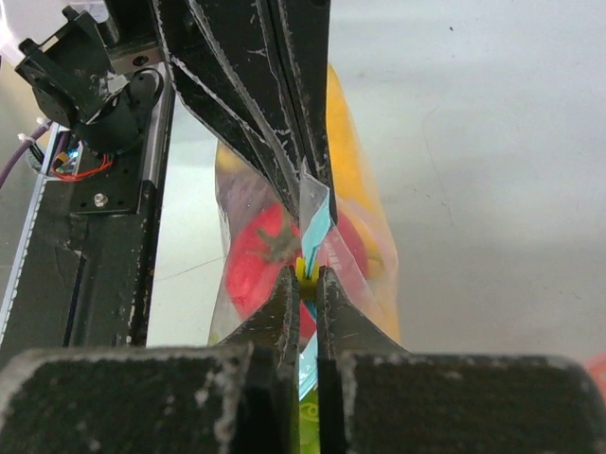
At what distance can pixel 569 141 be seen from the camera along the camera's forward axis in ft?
1.550

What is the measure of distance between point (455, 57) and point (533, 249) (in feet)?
0.918

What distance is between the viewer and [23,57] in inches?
13.19

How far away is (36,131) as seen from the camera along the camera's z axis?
488mm

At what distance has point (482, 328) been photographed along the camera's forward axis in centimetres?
38.0

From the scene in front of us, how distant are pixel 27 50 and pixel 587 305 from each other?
549 mm

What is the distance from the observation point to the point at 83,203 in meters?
0.438

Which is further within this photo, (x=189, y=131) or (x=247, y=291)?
(x=189, y=131)

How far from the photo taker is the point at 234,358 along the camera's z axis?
0.115 ft

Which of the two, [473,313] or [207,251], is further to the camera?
[207,251]

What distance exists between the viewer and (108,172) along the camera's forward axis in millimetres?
453

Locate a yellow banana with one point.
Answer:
(347, 142)

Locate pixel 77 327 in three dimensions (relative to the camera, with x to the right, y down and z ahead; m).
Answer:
(-0.213, 0.095, 0.386)

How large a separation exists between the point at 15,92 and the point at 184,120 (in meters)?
0.225

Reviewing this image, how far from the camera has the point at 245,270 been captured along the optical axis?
0.208 meters

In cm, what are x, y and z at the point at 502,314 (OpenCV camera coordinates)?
(19.2, 8.4, 38.5)

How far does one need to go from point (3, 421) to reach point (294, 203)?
11.5 centimetres

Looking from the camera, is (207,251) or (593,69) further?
(593,69)
